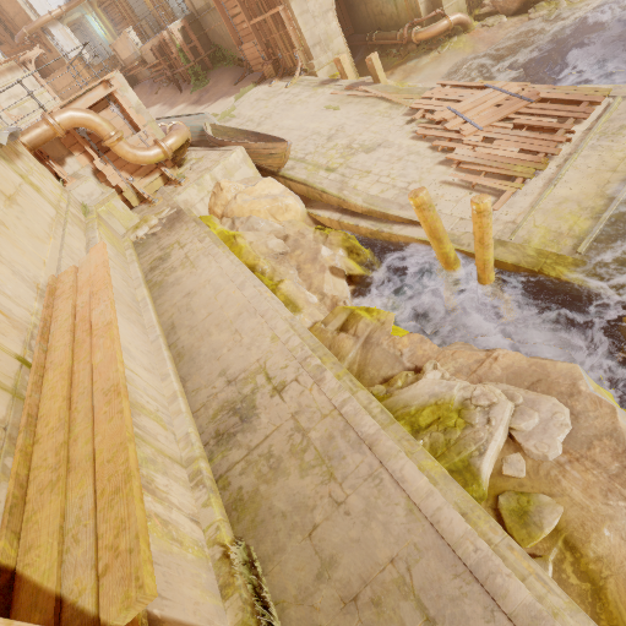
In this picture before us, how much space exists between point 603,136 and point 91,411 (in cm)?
1157

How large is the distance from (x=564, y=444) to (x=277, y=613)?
3261 millimetres

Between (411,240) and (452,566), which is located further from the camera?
(411,240)

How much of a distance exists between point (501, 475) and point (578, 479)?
2.34 ft

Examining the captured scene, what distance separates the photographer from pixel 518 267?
7551 mm

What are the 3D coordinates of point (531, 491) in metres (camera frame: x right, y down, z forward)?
(2.23, 1.81, 4.04)

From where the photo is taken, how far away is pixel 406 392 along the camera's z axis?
17.0 feet

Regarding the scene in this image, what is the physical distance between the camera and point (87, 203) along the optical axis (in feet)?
33.8

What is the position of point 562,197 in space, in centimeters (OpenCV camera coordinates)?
(545, -253, 818)

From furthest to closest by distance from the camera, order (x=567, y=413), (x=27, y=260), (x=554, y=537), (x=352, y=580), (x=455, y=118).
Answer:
(x=455, y=118) → (x=27, y=260) → (x=567, y=413) → (x=554, y=537) → (x=352, y=580)

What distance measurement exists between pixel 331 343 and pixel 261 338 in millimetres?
1920

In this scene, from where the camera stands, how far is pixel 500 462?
4.38 meters

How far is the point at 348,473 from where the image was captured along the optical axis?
3.49 metres

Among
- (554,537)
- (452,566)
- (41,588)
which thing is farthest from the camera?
(554,537)

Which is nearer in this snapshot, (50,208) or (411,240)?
(50,208)

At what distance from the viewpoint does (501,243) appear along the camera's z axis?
26.3ft

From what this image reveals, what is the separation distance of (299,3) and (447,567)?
19963 millimetres

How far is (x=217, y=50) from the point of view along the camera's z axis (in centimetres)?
2186

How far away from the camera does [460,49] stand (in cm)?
1748

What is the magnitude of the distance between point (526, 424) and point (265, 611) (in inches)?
127

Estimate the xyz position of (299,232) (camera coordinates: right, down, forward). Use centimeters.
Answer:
(-38, -239, 1131)

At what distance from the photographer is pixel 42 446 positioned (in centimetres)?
262

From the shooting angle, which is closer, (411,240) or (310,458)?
(310,458)
